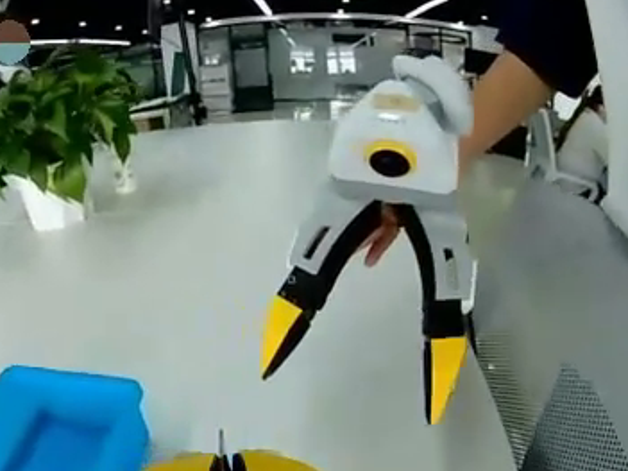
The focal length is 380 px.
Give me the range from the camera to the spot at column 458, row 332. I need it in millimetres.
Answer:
182 mm
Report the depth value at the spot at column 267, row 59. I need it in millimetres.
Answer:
5558 mm
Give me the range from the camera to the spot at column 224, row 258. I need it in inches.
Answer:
18.6 in
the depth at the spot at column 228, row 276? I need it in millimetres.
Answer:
433 mm
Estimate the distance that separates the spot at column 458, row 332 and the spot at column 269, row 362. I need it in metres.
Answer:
0.110 m
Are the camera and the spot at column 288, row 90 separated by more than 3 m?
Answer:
Yes
